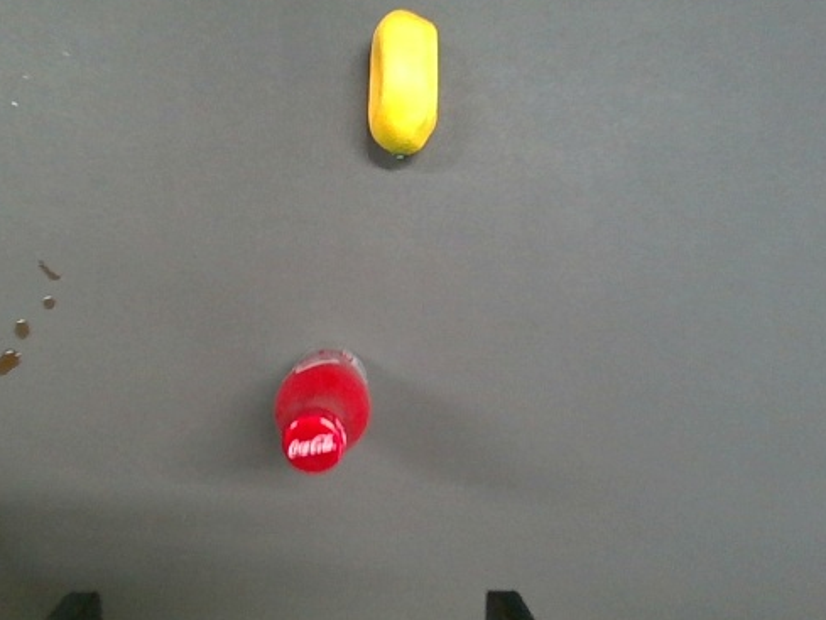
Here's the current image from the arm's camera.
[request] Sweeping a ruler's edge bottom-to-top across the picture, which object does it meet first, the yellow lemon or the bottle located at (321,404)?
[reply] the bottle
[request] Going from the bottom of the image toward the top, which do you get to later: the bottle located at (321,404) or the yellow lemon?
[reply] the yellow lemon
